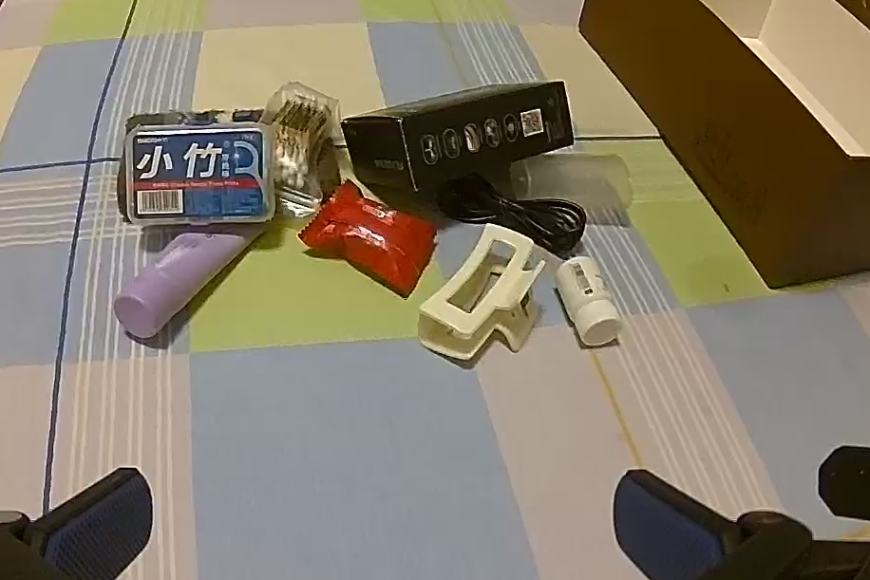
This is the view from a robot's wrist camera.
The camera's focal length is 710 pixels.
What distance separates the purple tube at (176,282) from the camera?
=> 0.359 m
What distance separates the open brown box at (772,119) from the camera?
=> 0.400 m
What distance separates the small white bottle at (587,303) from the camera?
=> 0.375 m
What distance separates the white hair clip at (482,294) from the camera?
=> 0.375 m
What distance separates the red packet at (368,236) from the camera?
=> 0.395 m
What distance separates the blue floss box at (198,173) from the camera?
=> 0.379 m
